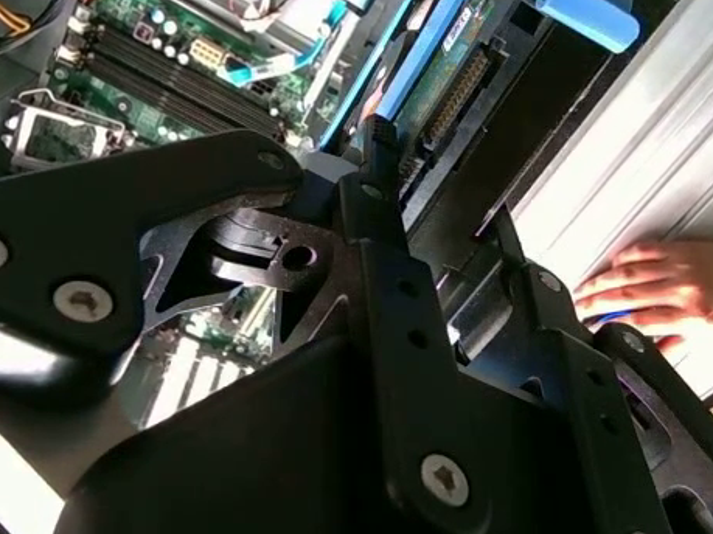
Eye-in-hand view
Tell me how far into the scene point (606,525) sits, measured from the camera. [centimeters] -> 7.1
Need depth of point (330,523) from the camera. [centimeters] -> 6.5
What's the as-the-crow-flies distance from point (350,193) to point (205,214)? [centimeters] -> 3.3
